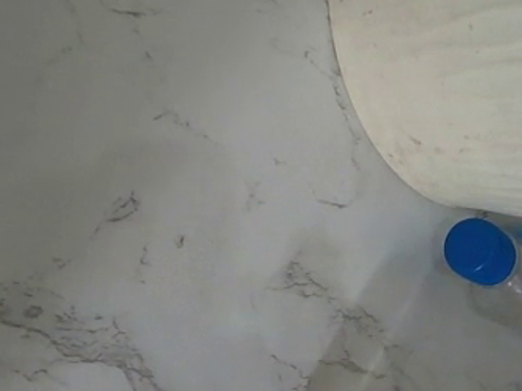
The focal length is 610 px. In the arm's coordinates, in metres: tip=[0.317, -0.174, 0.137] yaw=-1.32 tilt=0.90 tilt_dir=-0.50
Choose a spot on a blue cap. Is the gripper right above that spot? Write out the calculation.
Blue cap: at (479, 250)
Spot straight below the gripper: (9, 232)
Error right in the image ~ 0.212 m
Error up in the image ~ -0.018 m
Image right, in the arm's axes = (cos(yaw), sin(yaw)) = (cos(-1.32), sin(-1.32)) = (0.248, -0.969)
Image up, in the arm's axes = (-sin(yaw), cos(yaw)) = (0.969, 0.248)
Move = error right * image right + error up * image up = 0.212 * (0.248, -0.969) + (-0.018) * (0.969, 0.248) = (0.035, -0.210) m
Goal = tip + move = (0.317, -0.174) + (0.035, -0.210) = (0.352, -0.384) m
Length of the move = sqrt(0.035**2 + (-0.210)**2) = 0.213 m
Lined up (within 0.02 m)? 0.213 >= 0.02, so no
